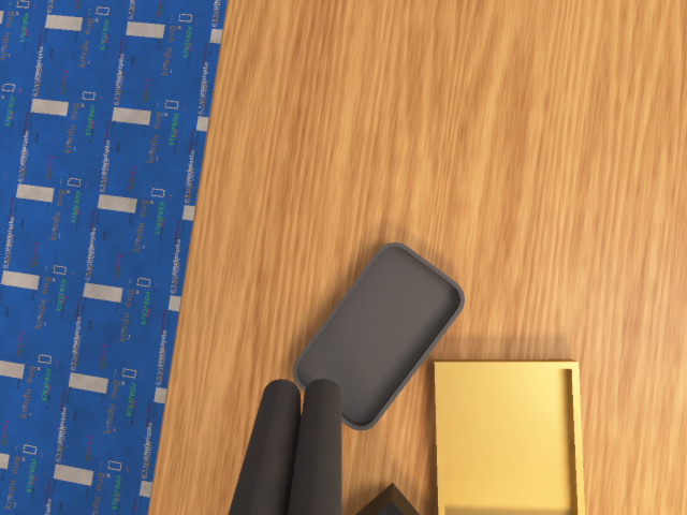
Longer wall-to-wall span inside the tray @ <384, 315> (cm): 10.0
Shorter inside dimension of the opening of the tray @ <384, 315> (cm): 5.5
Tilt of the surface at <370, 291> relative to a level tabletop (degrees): 0
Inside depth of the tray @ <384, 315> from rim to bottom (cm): 0.9
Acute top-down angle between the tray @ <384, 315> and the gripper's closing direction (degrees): 52
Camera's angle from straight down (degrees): 7
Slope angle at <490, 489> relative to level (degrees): 0
